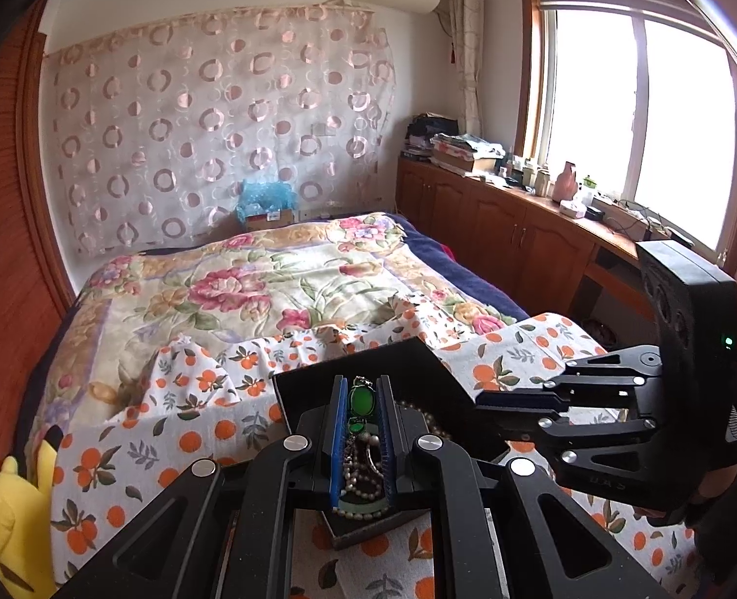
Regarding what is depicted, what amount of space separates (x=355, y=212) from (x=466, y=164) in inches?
34.49

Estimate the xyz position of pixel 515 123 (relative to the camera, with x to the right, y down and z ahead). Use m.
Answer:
(0.940, -1.130, 1.517)

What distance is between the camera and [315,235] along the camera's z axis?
4.056 feet

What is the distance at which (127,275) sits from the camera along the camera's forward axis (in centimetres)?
87.8

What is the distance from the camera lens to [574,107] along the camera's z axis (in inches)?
47.98

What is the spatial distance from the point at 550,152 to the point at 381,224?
1.293 metres

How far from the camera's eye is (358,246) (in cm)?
120.6

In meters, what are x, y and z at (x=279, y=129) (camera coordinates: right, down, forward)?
(-0.544, -1.068, 1.602)

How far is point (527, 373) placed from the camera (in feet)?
0.978

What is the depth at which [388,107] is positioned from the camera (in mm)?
1775

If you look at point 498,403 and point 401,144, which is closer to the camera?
point 498,403

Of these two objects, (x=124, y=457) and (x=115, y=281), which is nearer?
(x=124, y=457)

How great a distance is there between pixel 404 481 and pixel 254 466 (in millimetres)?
39

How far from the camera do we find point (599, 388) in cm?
13.6

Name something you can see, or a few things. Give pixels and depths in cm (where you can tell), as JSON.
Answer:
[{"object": "floral quilt", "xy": [246, 291], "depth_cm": 89.5}, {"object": "green-stone pendant", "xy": [361, 401], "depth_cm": 12.3}, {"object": "box", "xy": [378, 364], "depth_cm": 24.3}, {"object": "yellow plush toy", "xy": [7, 525]}]

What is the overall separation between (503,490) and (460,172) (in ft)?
5.887

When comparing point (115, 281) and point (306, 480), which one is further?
point (115, 281)

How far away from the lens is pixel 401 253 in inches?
46.52
